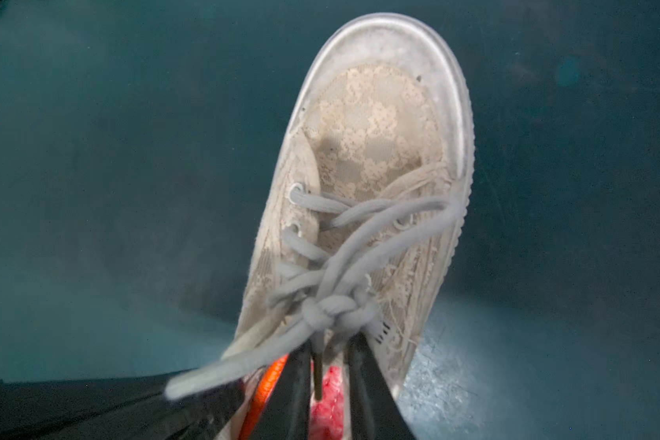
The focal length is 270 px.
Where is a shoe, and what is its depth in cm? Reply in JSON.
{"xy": [373, 108], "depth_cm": 13.9}
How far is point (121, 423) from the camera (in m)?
0.08
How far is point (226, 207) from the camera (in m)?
0.19
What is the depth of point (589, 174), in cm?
13.7
